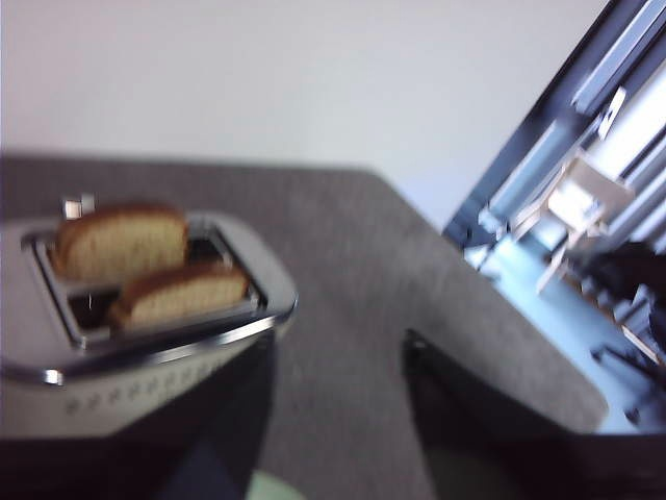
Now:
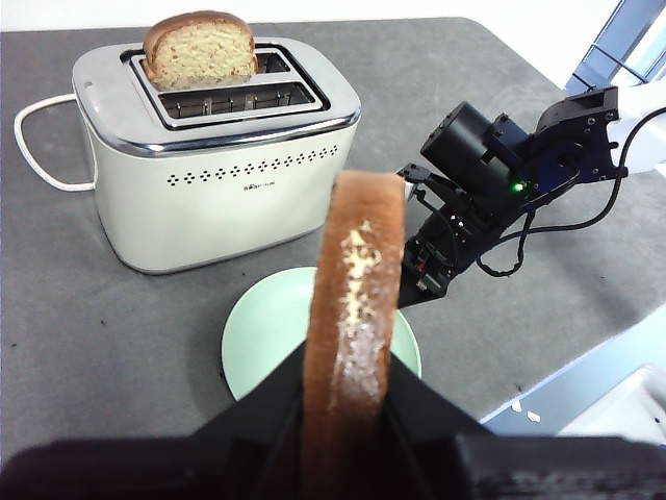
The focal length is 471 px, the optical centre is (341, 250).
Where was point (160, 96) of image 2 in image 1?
[69, 298]
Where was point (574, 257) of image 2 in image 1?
hidden
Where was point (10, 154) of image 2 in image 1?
out of view
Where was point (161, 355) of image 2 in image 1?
out of view
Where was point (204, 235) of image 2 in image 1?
hidden
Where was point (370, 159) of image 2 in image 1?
hidden
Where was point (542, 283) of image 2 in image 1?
hidden
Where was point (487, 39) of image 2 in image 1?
[389, 191]
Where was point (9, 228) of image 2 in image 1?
out of view
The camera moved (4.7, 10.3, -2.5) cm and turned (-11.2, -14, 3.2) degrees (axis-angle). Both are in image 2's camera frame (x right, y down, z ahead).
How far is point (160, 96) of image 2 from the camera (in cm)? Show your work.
Match in image 1: (69, 298)
Lens distortion: small
Corrected for the turn = (69, 298) rotated by (11.2, 14, -3.2) degrees = (207, 216)
Parallax in y = 216 − 96 = 120 px
Pixels from centre = 216 − 250 = -34 px
Depth = (focal length × move down − pixels from centre × move ahead) / parallax = (471 × 10.3 − (-34) × (-2.5)) / 120 = (4851.3 − 85) / 120 = 4766.3 / 120 = 39.7 cm
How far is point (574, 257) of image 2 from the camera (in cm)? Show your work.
Match in image 1: hidden, so can't triangulate
Estimated depth ≈ 68.6 cm
